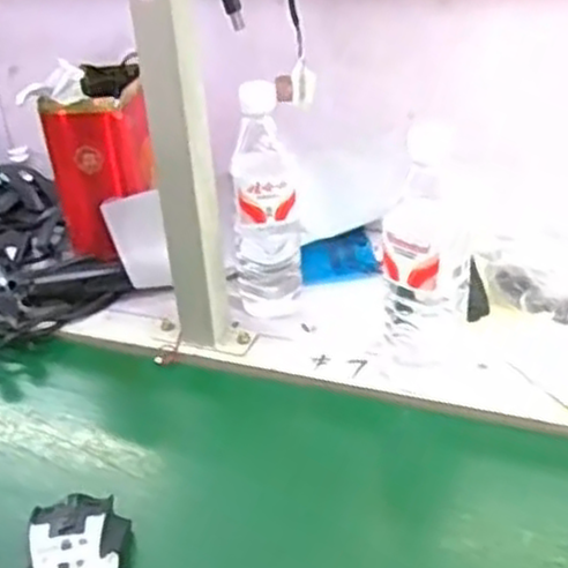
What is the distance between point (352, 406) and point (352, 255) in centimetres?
17.4

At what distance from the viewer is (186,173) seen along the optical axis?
743 millimetres

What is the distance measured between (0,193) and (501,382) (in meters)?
0.644

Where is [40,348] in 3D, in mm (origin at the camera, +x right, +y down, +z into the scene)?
(-249, 65, 875)

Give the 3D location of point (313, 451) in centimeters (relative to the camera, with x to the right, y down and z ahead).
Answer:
(3.1, 17.5, 89.6)

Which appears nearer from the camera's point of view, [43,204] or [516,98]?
[516,98]

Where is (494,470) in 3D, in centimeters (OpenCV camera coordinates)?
(19.8, 17.5, 81.3)

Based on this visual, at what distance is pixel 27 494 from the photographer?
676mm

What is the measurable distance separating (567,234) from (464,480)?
0.917 ft

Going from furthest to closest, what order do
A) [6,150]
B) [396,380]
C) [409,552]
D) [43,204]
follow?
[6,150] > [43,204] > [409,552] > [396,380]

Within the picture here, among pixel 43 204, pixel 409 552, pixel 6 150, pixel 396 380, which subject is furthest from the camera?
pixel 6 150

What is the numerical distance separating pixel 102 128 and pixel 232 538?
1.470ft

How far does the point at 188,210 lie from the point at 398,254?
192mm

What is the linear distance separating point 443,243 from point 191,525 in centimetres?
42.2

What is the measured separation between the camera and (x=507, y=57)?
0.870 metres

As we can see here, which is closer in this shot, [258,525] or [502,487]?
[502,487]

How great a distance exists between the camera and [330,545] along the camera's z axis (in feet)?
2.910

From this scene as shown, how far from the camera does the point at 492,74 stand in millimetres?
879

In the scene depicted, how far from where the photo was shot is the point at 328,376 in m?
0.776

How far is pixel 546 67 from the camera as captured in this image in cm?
86.7

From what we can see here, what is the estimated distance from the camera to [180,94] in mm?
700

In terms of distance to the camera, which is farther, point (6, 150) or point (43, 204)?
point (6, 150)

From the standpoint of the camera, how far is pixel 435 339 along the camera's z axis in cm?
80.9
